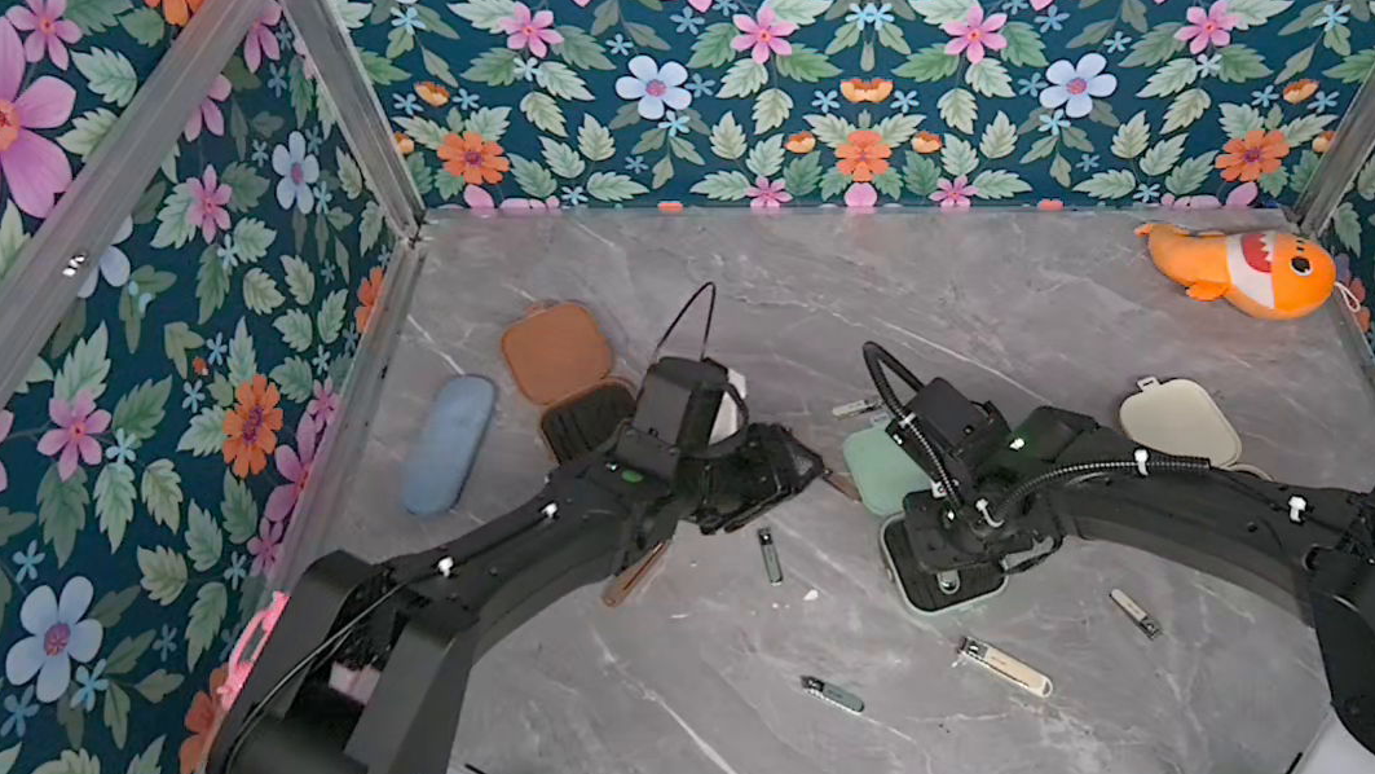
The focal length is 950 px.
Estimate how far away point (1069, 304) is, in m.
1.143
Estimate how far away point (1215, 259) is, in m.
1.097
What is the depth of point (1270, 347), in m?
1.096
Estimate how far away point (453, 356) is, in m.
1.091
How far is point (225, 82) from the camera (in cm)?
90.9
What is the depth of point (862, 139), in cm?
117.4
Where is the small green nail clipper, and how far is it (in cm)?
(836, 694), 85.1 cm
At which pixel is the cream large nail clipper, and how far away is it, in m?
(978, 652), 0.867 m
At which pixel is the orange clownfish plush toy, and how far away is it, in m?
(1261, 271), 1.057 m
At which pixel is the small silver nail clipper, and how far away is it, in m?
(1137, 612), 0.892 m
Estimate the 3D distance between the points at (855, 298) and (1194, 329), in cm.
40.0
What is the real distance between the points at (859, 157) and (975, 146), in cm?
14.7
